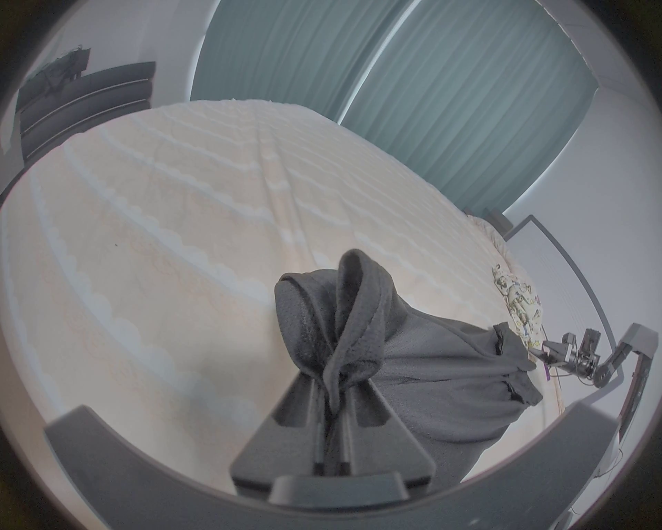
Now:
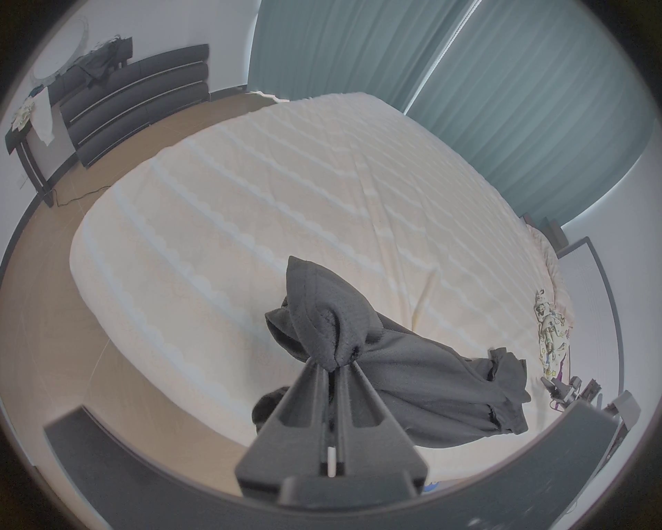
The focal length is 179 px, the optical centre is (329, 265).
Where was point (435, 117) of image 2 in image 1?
[369, 124]
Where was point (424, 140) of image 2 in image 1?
[354, 139]
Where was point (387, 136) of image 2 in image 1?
[310, 129]
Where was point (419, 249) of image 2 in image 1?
[333, 207]
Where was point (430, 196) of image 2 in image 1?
[352, 171]
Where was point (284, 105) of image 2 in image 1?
[203, 102]
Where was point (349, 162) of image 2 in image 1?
[254, 137]
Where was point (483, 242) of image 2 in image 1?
[422, 216]
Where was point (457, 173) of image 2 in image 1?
[388, 164]
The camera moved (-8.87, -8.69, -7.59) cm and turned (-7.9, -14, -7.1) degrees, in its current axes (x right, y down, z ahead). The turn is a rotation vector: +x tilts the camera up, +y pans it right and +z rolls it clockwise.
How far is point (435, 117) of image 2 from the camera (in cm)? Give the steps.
Same point in image 1: (369, 124)
Lens distortion: too large to triangulate
Depth by eye ≈ 99.0 cm
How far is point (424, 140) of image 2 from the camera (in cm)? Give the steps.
Same point in image 1: (354, 139)
Lens distortion: too large to triangulate
Depth by eye ≈ 70.2 cm
